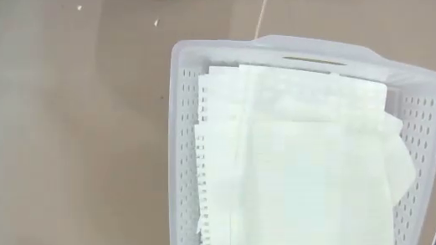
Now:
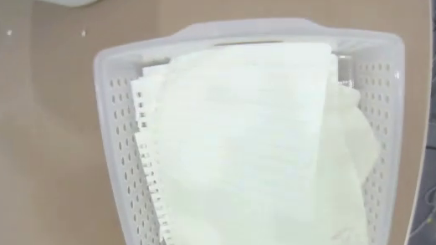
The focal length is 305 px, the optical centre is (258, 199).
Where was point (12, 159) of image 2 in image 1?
[60, 128]
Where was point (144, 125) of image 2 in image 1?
[203, 118]
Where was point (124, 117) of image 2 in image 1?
[189, 107]
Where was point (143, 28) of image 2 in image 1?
[215, 29]
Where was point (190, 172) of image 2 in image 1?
[238, 170]
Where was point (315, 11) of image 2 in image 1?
[372, 43]
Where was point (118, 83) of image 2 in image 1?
[189, 74]
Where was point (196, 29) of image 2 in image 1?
[273, 39]
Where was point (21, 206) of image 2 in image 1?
[58, 175]
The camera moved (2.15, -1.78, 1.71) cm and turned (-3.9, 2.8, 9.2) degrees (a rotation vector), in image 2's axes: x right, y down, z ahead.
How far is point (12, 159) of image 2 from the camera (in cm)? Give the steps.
Match in image 1: (60, 128)
Lens distortion: too large to triangulate
Depth ≈ 26.7 cm
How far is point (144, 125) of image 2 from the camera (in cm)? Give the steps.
Match in image 1: (203, 118)
Lens distortion: too large to triangulate
Depth ≈ 23.9 cm
